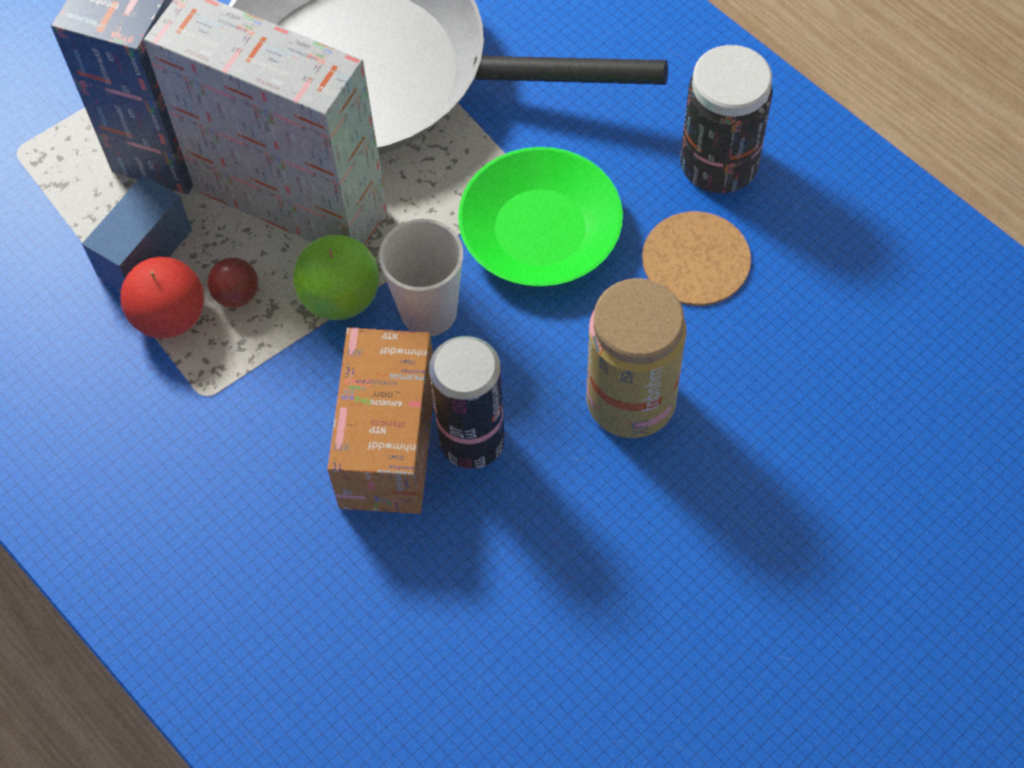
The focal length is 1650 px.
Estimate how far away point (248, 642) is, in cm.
127.0
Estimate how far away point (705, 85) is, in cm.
134.4
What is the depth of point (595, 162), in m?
1.466
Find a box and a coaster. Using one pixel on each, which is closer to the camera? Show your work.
Box: pixel (382, 421), depth: about 126.8 cm
Coaster: pixel (697, 257), depth: about 141.4 cm
Compare the depths: 126.8 < 141.4
Answer: box
